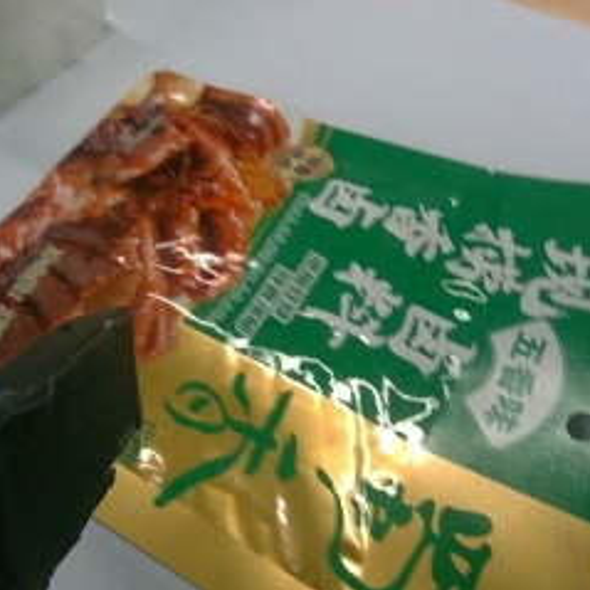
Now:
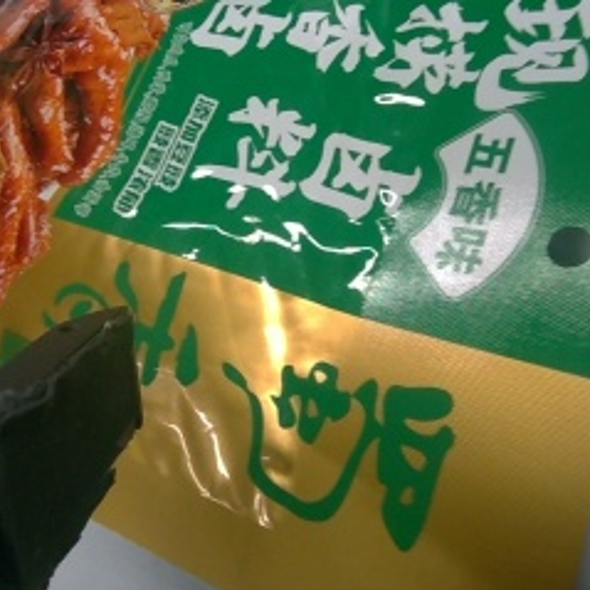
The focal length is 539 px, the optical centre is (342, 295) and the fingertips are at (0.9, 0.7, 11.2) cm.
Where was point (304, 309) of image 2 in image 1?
[382, 436]
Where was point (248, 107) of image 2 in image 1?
[350, 270]
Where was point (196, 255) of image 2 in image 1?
[301, 378]
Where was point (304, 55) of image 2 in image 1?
[396, 241]
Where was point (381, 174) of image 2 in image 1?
[447, 343]
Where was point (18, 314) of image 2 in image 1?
[144, 400]
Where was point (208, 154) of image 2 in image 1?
[317, 300]
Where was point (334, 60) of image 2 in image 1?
[418, 250]
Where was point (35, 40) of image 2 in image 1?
[175, 173]
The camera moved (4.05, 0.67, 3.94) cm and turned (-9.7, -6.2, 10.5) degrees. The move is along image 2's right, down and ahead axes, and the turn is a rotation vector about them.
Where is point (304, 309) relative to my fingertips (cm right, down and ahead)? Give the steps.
In image 1: (382, 436)
Lens distortion: small
With the camera's turn undone = (382, 436) rotated by (9.7, 6.2, -10.5) degrees = (456, 329)
Disparity in x = 456 - 304 = 152 px
Pixels from centre = 456 - 342 = 114 px
Depth = (focal length × move right - pixels from centre × move ahead) / disparity = (539 × 4.05 - 114 × 3.94) / 152 = (2182.95 - 449.16) / 152 = 1733.79 / 152 = 11.4 cm
Right of the camera = (x - centre x) × depth / focal length = (304 - 342) × 11.4 / 539 = -0.8 cm
Down from the camera = (y - centre y) × depth / focal length = (309 - 295) × 11.4 / 539 = 0.3 cm
From the fingertips = (right, down, depth) - fingertips = (-0.8, 0.3, 11.4) - (0.9, 0.7, 11.2) = (-1.7, -0.4, 0.2) cm
Would the fingertips close on that exact spot? yes
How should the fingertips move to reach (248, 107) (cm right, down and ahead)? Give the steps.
In image 1: (350, 270)
Lens distortion: small
With the camera's turn undone = (350, 270) rotated by (9.7, 6.2, -10.5) degrees = (396, 170)
Disparity in x = 396 - 248 = 148 px
Pixels from centre = 396 - 342 = 54 px
Depth = (focal length × move right - pixels from centre × move ahead) / disparity = (539 × 4.05 - 54 × 3.94) / 148 = (2182.95 - 212.76) / 148 = 1970.19 / 148 = 13.3 cm
Right of the camera = (x - centre x) × depth / focal length = (248 - 342) × 13.3 / 539 = -2.3 cm
Down from the camera = (y - centre y) × depth / focal length = (107 - 295) × 13.3 / 539 = -4.6 cm
From the fingertips = (right, down, depth) - fingertips = (-2.3, -4.6, 13.3) - (0.9, 0.7, 11.2) = (-3.2, -5.3, 2.1) cm
Would the fingertips close on that exact spot? no
